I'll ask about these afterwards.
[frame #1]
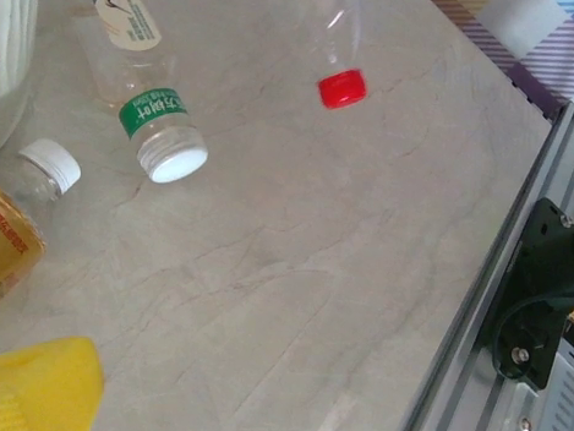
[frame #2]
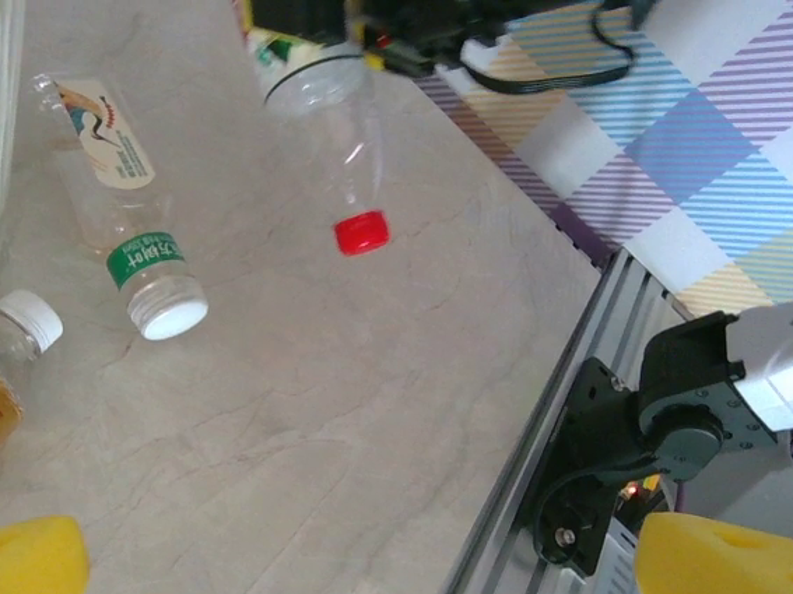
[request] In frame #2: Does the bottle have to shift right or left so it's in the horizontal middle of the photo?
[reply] right
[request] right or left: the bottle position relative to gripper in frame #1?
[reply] left
